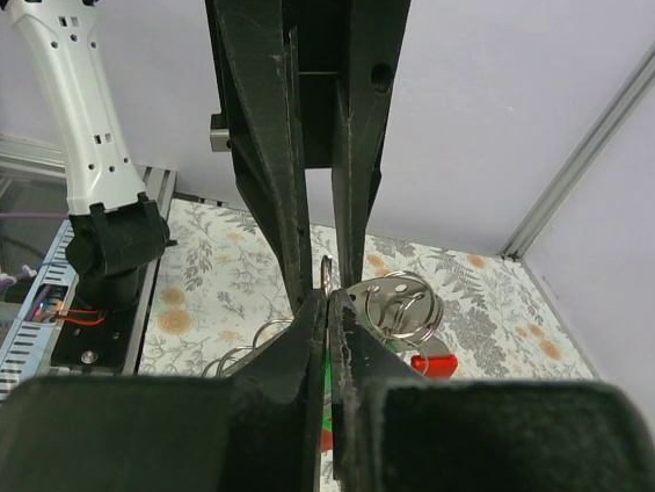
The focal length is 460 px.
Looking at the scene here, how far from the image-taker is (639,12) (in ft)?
2.311

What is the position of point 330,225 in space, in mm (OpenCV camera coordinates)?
(6, -38, 850)

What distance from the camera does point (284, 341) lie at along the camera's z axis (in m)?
0.099

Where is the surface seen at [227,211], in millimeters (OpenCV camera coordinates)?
(-165, -57, 755)

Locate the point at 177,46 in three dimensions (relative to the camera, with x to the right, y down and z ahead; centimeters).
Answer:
(-21.8, -29.0, 65.6)

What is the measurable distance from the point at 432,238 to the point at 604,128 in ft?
1.235

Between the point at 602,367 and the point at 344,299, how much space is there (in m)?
0.816

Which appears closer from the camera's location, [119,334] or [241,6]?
[241,6]

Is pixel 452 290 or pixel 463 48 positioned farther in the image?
pixel 452 290

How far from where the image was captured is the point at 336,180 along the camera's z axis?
17.1cm

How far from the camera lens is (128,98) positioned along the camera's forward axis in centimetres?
69.6

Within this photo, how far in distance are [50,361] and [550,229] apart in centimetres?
89.3

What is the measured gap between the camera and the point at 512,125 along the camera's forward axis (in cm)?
81.0

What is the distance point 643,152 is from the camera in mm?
754

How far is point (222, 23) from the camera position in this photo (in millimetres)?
135

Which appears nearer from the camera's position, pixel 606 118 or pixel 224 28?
pixel 224 28

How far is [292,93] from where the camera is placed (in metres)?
0.148

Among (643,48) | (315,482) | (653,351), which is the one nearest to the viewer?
(315,482)

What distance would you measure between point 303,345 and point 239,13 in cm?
10.1

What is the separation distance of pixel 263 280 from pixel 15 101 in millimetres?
458

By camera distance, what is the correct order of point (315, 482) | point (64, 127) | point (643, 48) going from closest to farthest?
point (315, 482) < point (64, 127) < point (643, 48)

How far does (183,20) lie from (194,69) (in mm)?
68

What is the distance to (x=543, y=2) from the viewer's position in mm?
678
